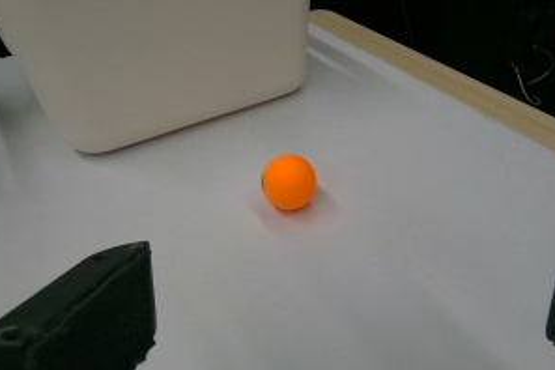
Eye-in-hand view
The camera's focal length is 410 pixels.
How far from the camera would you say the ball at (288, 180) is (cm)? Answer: Around 28.0 centimeters.
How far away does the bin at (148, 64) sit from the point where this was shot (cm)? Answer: Close to 31.7 centimeters.
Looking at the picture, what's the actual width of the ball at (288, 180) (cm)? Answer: Just about 3.8 centimeters.
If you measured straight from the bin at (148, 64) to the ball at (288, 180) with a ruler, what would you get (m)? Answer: I'd say 0.151 meters.
